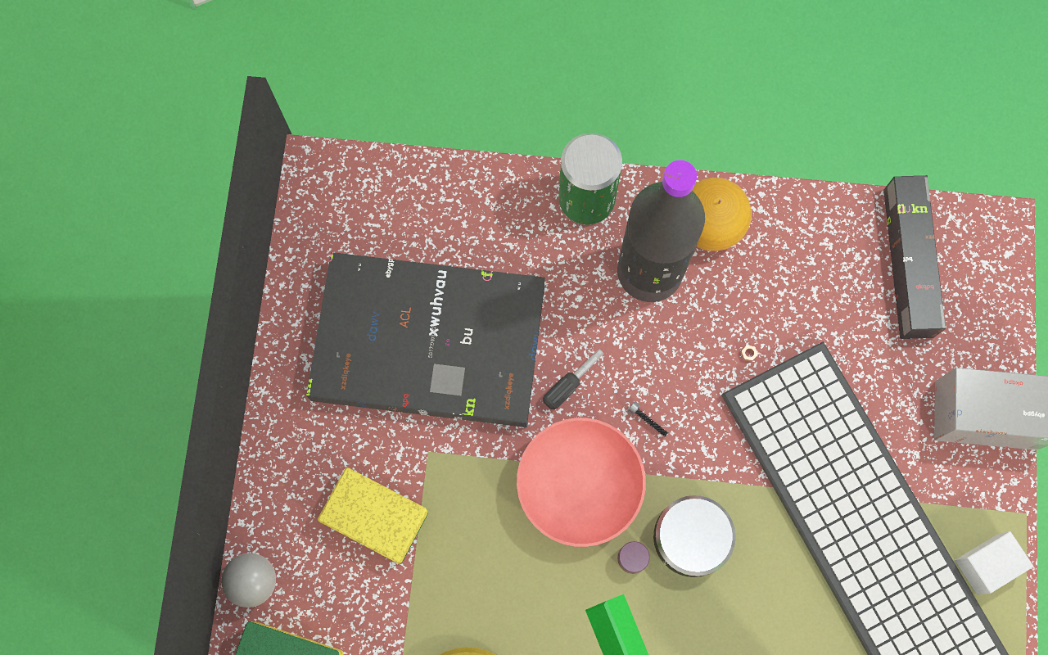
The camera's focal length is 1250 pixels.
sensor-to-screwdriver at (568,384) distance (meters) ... 1.39
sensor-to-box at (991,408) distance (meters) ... 1.32
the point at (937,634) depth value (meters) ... 1.32
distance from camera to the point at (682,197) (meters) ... 1.17
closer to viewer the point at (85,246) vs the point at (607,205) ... point at (607,205)
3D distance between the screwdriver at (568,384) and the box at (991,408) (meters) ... 0.45
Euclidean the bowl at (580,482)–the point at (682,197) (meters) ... 0.37
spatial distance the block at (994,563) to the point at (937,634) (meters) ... 0.10
